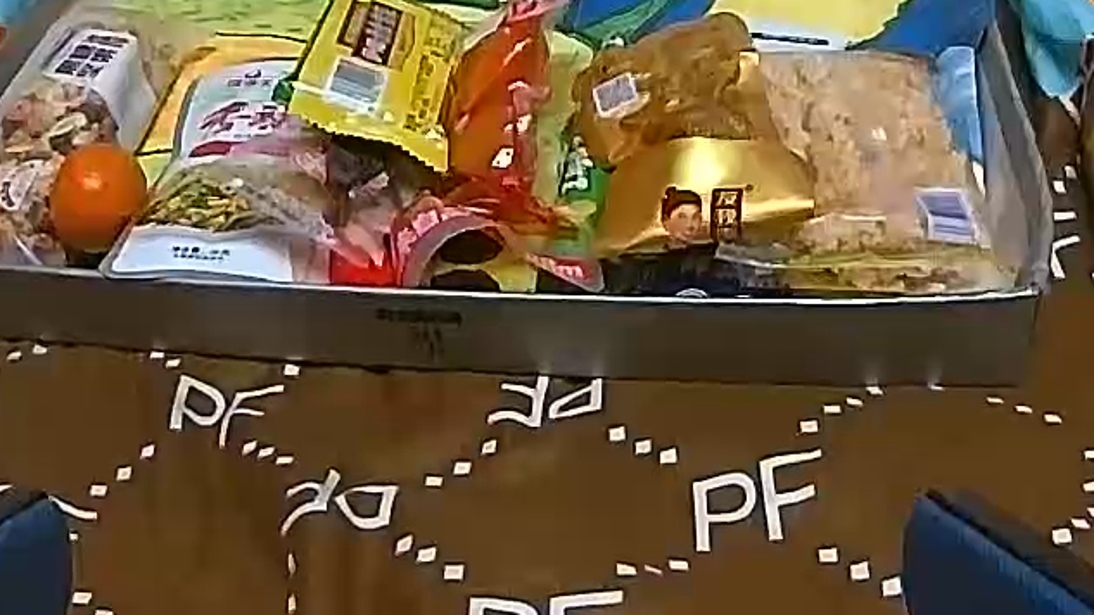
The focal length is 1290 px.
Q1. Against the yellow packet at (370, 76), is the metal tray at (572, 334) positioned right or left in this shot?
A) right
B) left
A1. A)

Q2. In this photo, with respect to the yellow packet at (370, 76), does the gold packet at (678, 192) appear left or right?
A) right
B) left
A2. A)

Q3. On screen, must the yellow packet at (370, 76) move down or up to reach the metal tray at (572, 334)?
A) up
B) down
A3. B)

